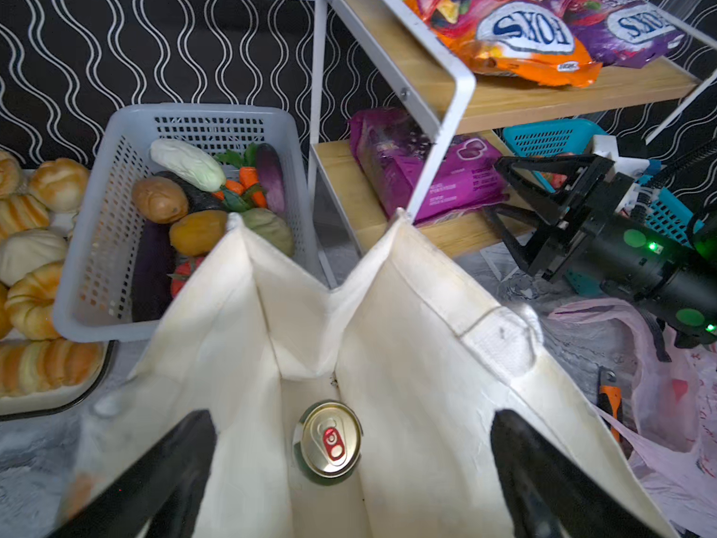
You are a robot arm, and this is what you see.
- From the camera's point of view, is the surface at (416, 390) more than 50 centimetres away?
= no
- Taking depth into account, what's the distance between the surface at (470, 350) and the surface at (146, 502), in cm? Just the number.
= 16.9
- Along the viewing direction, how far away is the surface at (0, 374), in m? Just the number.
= 0.330
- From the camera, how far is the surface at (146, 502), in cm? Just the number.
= 7.0
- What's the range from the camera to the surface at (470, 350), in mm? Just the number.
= 195
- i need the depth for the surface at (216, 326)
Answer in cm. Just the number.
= 16.2
